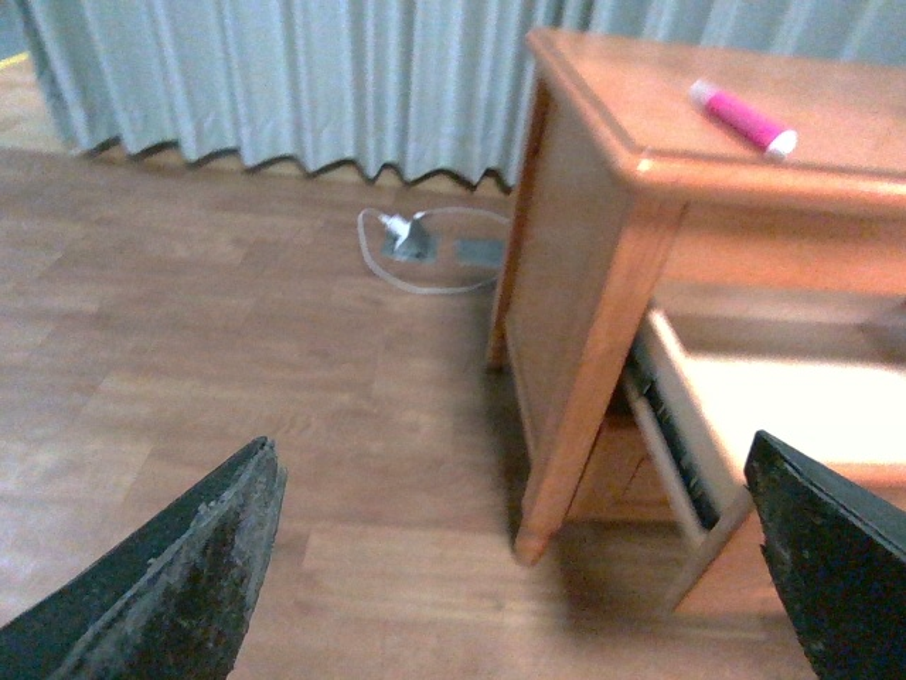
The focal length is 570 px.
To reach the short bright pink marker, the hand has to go right.
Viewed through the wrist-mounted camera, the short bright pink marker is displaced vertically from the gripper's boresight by 0.9 cm up.
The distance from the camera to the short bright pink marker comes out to 35.6 cm.
